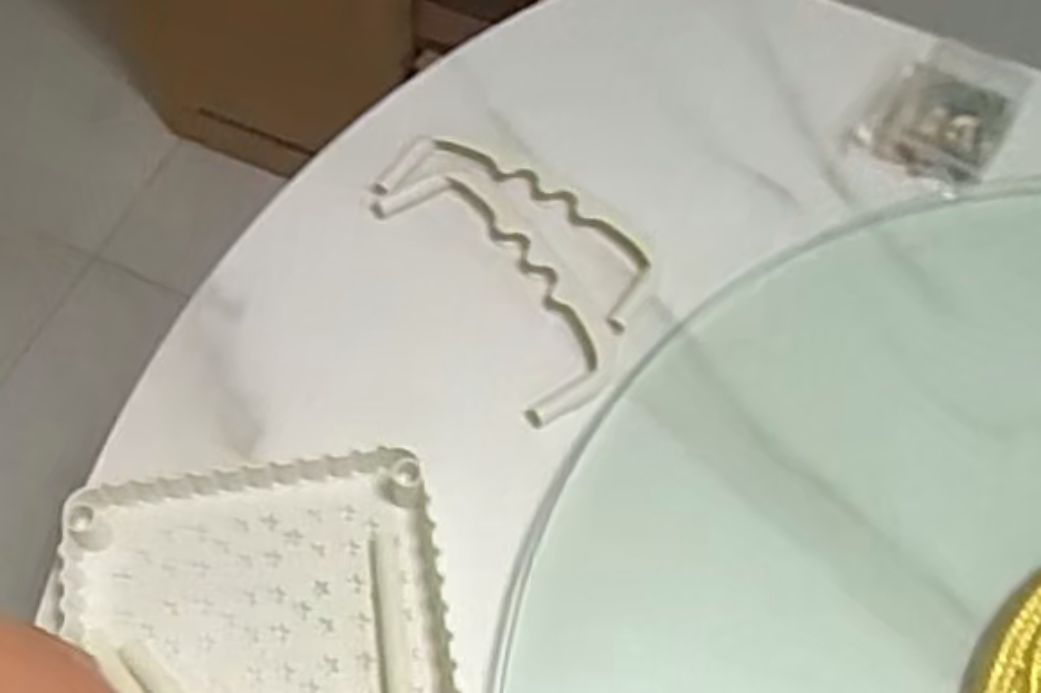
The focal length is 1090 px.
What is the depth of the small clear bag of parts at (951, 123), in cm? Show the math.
Edge pixels: (974, 49), (910, 177)
Real span ≈ 9.6 cm
Apparent span = √((974 - 910)² + (177 - 49)²) = 143 px
Depth = focal length · real span / apparent span = 1090 · 9.6 / 143 = 73.2 cm
